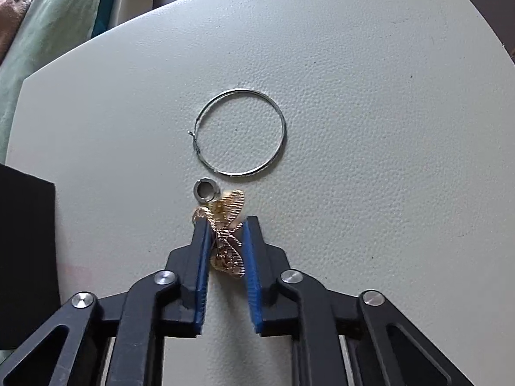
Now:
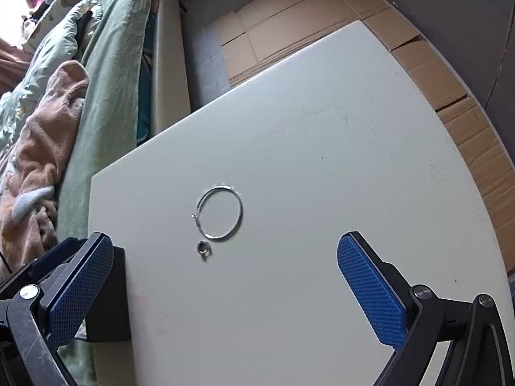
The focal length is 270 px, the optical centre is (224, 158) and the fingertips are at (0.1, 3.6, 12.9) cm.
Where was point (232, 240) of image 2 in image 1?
[265, 181]
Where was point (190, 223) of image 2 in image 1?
[181, 147]
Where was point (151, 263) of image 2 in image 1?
[100, 212]
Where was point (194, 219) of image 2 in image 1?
[189, 138]
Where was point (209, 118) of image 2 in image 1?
[220, 2]
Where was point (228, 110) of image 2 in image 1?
out of view
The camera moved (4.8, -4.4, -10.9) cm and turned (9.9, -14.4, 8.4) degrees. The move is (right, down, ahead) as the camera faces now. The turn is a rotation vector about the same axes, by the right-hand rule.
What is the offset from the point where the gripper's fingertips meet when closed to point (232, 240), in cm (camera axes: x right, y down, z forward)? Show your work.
Same point in image 1: (265, 181)
Lens distortion: small
Without the rotation = (265, 181) rotated by (-9.9, 14.4, -8.4) degrees = (348, 221)
Parallax in x = 348 - 232 = 116 px
Pixels from centre = 348 - 224 = 124 px
Depth = (focal length * move right - pixels from centre * move ahead) / parallax = (270 * 4.8 - 124 * (-10.9)) / 116 = (1296 - (-1351.6)) / 116 = 2647.6 / 116 = 22.8 cm
Right of the camera ~ 0.7 cm
Down from the camera ~ 7.1 cm
Offset = (right, down, depth) - fingertips = (0.7, 7.1, 22.8) - (0.1, 3.6, 12.9) = (0.6, 3.5, 9.9) cm
Would closing now pinch that exact spot? no
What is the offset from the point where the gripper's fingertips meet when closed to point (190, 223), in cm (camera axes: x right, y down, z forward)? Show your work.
Same point in image 1: (181, 147)
Lens distortion: small
Without the rotation = (181, 147) rotated by (-9.9, 14.4, -8.4) degrees = (251, 195)
Parallax in x = 251 - 190 = 61 px
Pixels from centre = 251 - 224 = 27 px
Depth = (focal length * move right - pixels from centre * move ahead) / parallax = (270 * 4.8 - 27 * (-10.9)) / 61 = (1296 - (-294.3)) / 61 = 1590.3 / 61 = 26.1 cm
Right of the camera ~ -3.3 cm
Down from the camera ~ 6.5 cm
Offset = (right, down, depth) - fingertips = (-3.3, 6.5, 26.1) - (0.1, 3.6, 12.9) = (-3.4, 2.9, 13.2) cm
Would closing now pinch that exact spot? no
